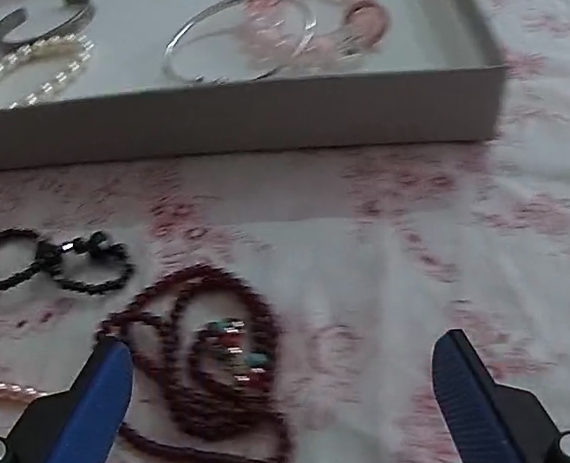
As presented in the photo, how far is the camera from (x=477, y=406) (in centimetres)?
9.0

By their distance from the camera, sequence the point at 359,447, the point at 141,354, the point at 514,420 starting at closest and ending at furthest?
1. the point at 514,420
2. the point at 359,447
3. the point at 141,354

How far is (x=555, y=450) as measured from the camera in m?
0.073

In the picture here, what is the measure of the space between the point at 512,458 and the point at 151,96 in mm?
156

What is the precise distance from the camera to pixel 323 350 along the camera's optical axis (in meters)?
0.150

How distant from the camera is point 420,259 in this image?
0.547ft

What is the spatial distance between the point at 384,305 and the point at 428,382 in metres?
0.028

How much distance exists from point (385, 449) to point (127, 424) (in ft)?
0.233

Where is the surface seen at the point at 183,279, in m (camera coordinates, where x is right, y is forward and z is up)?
(-0.032, 0.168, -0.015)

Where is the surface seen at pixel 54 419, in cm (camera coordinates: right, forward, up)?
(-4.0, 8.4, -3.3)

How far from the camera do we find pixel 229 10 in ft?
0.909

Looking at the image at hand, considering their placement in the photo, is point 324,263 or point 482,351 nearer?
point 482,351

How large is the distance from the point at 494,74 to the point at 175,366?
0.140 metres

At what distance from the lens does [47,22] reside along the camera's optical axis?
297 millimetres

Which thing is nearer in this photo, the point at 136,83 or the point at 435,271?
the point at 435,271

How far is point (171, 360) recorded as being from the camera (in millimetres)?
149

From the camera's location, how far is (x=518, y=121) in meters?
0.203
